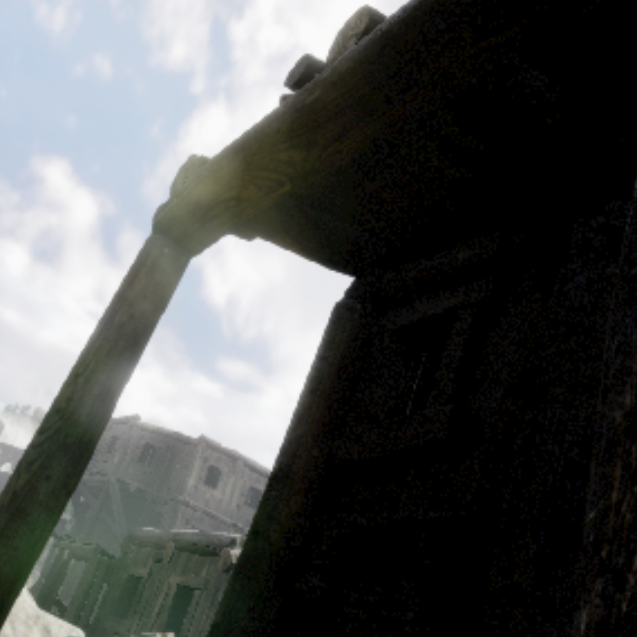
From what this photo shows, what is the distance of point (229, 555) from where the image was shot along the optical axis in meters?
13.7

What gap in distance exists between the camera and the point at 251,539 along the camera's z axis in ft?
19.4

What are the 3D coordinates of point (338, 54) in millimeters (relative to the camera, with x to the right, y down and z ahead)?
(89, -1664, 4521)

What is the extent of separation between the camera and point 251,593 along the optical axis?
566 centimetres

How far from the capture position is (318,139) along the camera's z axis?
437 cm

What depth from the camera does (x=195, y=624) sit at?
13.5 metres

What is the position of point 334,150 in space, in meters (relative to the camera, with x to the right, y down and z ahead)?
(0.05, -1.03, 4.41)

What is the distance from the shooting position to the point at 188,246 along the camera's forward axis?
18.9ft

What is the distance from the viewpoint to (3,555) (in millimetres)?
4637

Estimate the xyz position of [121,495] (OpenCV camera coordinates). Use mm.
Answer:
(-9508, 8345, 33219)

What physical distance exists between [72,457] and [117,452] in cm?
2791

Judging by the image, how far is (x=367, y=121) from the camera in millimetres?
4134

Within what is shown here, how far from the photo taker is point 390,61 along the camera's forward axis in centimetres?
379
